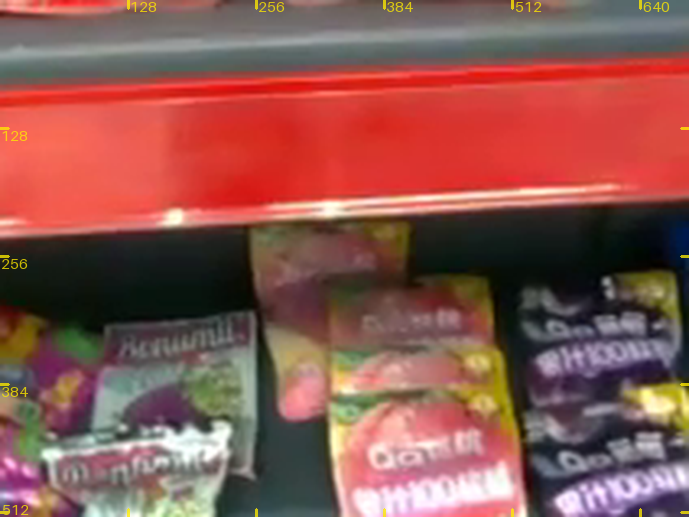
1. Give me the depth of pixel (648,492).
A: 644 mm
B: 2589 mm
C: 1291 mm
A
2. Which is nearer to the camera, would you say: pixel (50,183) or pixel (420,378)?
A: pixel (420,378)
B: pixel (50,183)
B
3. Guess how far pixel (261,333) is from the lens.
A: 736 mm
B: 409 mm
A
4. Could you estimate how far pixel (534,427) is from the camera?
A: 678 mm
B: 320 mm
A
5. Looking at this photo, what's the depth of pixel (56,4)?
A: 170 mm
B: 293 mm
B
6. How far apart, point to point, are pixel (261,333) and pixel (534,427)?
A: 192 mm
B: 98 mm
A
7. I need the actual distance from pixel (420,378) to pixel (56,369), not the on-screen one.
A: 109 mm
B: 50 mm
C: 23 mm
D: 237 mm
D
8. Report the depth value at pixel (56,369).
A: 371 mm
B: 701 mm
B
